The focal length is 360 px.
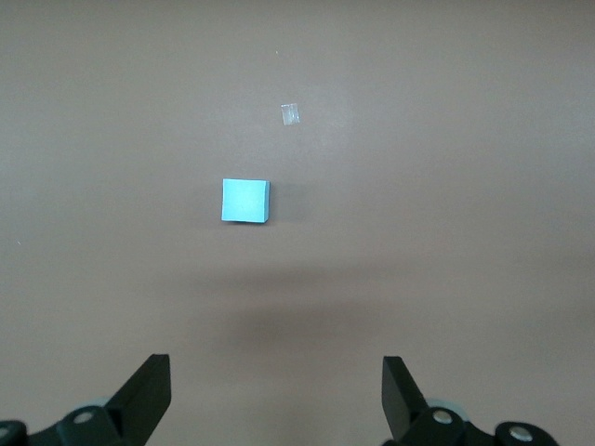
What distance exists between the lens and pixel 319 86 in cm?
54.6

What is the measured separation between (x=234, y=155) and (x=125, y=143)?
169 mm

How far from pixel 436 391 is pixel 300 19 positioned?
0.641 metres

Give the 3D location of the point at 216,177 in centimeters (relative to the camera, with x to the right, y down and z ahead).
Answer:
(-13.2, -7.7, 56.4)

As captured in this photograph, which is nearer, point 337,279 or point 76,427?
point 76,427

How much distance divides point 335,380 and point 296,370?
69 millimetres

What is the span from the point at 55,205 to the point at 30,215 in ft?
0.143

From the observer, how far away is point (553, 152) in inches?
22.14

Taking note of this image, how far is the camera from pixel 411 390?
119 mm

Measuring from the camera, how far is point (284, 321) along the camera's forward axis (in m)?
0.596

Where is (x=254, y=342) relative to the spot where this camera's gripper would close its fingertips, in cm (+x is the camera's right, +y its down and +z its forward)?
(-6.7, 13.1, 43.7)

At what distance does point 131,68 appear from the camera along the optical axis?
539mm

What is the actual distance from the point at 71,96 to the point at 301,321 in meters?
0.502

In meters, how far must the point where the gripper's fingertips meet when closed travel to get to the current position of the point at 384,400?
0.049

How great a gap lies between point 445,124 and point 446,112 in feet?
0.055

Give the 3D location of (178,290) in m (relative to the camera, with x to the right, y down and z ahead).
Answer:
(-0.198, 0.104, 0.587)

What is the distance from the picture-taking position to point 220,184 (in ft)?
1.855

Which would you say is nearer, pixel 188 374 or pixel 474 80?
pixel 474 80

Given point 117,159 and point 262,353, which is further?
point 262,353

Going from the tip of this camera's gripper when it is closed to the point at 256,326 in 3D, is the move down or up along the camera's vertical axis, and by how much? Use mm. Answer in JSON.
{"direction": "down", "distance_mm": 103}

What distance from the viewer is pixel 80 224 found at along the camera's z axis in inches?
22.47

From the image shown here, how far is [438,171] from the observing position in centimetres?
56.5

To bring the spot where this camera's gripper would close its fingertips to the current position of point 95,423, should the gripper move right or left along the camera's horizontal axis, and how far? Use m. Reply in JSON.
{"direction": "left", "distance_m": 0.048}

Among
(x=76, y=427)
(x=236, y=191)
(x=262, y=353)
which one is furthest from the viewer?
(x=262, y=353)

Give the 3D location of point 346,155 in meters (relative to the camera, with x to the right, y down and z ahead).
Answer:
(0.071, -0.111, 0.561)

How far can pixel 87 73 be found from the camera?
0.539 metres

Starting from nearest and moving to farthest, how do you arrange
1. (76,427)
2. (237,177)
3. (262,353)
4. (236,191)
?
(76,427)
(236,191)
(237,177)
(262,353)
